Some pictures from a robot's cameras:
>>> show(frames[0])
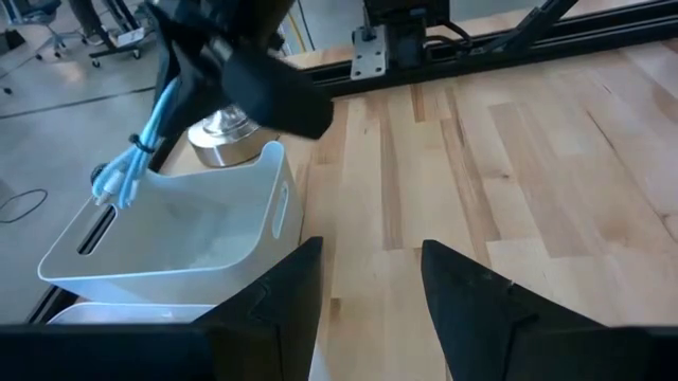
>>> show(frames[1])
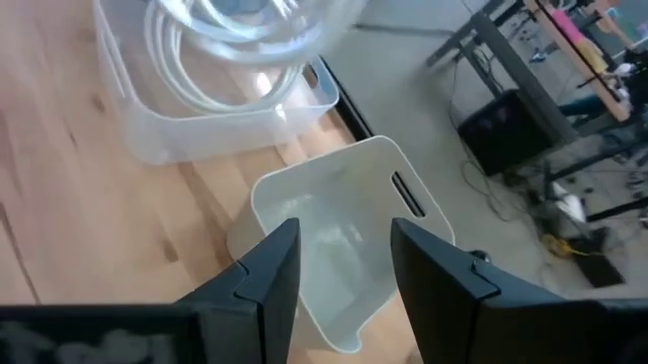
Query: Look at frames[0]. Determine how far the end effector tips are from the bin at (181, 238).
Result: About 324 mm straight-line.
